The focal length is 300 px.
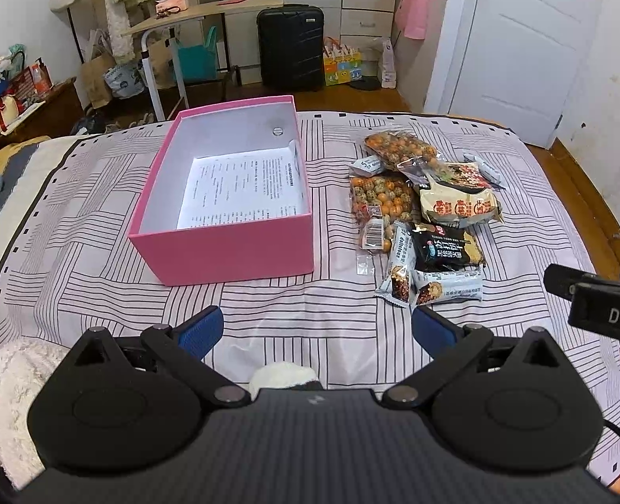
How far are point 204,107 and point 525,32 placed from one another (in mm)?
1526

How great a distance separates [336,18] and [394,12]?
371 mm

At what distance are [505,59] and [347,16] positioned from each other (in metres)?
0.960

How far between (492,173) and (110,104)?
1995mm

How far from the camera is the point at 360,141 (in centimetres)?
53.4

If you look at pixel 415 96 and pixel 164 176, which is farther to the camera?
pixel 415 96

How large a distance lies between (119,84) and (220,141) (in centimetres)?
139.1

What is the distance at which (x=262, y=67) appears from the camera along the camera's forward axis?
1.423m

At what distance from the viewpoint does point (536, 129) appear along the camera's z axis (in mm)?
1274

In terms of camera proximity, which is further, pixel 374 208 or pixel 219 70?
pixel 219 70

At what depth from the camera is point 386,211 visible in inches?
15.50

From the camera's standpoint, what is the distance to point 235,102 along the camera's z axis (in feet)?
1.439

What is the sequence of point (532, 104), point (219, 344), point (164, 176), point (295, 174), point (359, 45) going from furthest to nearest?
1. point (359, 45)
2. point (532, 104)
3. point (295, 174)
4. point (164, 176)
5. point (219, 344)

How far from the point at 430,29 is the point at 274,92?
96.1 centimetres

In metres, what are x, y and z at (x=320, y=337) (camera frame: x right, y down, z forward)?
(0.011, 0.096, 0.320)

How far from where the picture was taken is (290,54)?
1.352 metres

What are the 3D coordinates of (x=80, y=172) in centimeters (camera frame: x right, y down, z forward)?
(-53.8, -17.9, 51.8)

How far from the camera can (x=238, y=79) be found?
1599 millimetres

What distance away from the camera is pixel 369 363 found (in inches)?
11.98

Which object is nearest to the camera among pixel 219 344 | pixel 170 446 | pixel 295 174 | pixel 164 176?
pixel 170 446

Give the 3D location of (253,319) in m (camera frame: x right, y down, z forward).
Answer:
(-0.065, 0.078, 0.329)

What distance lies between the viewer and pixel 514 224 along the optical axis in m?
0.411

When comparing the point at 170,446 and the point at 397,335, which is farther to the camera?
the point at 397,335
